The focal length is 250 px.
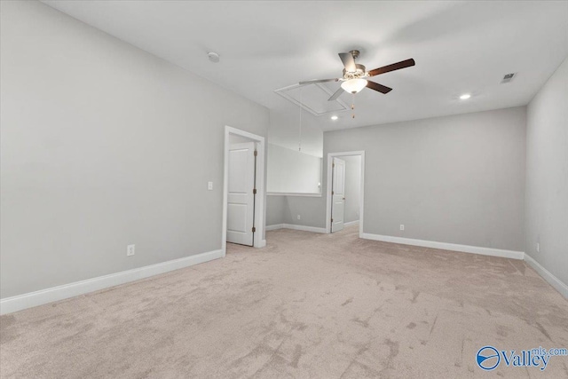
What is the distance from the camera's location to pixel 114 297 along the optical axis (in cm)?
242

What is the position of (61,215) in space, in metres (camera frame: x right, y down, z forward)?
(-2.12, 0.25, 2.36)

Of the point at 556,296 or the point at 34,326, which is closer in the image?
the point at 34,326

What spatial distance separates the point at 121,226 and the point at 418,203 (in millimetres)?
5368

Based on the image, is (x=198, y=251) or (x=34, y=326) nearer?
(x=34, y=326)

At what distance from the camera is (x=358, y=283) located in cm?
297

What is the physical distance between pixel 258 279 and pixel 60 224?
209 centimetres

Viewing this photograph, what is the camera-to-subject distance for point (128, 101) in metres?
2.82

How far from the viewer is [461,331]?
77.3 inches

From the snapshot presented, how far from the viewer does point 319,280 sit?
308 centimetres

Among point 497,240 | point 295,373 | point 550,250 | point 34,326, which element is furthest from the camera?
point 497,240

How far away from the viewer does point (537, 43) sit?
8.59ft

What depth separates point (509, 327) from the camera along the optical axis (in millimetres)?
2047

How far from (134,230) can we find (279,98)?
302 centimetres

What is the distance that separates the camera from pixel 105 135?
8.65 feet

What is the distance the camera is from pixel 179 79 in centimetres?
333

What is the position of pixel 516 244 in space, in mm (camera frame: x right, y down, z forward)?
(4170, 985, 4426)

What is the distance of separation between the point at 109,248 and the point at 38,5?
2.35 metres

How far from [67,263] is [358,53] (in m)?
3.74

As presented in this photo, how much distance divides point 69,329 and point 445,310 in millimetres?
3158

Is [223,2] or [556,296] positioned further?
[556,296]

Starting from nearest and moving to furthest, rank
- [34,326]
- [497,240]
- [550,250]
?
[34,326] < [550,250] < [497,240]

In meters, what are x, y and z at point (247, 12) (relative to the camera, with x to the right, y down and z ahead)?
(-0.34, -1.64, 2.29)
